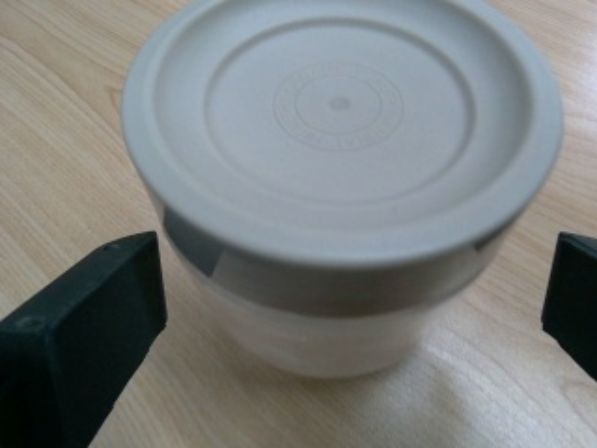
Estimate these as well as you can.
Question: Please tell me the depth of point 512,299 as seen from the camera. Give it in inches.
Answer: 5.6 inches

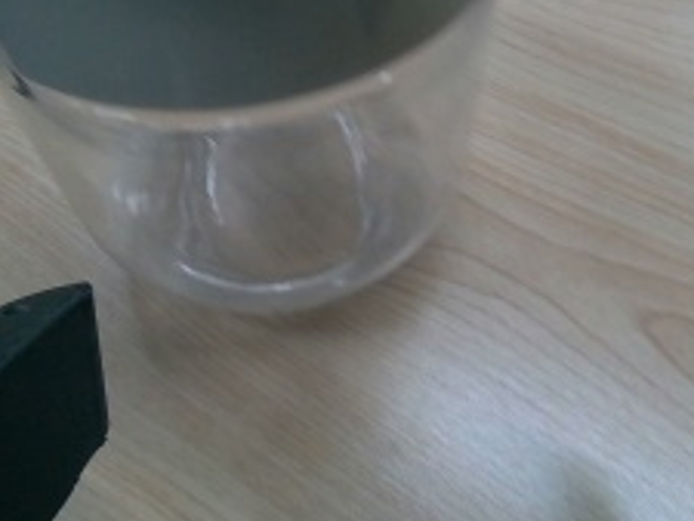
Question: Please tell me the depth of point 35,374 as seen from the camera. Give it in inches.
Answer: 2.9 inches

